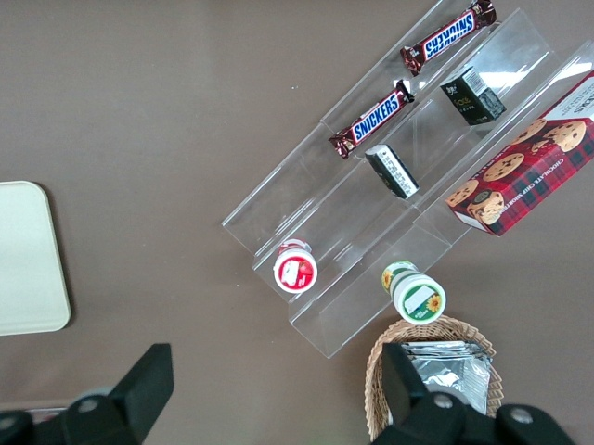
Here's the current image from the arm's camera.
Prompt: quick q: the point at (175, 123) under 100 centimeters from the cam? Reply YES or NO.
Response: YES

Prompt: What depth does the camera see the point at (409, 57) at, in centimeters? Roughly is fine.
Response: around 52 centimeters

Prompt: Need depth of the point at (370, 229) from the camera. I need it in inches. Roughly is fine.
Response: around 24 inches

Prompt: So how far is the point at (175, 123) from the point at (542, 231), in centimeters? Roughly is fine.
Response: around 62 centimeters

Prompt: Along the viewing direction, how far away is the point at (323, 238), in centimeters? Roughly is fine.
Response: around 62 centimeters

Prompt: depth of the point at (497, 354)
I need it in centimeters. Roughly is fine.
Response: around 66 centimeters

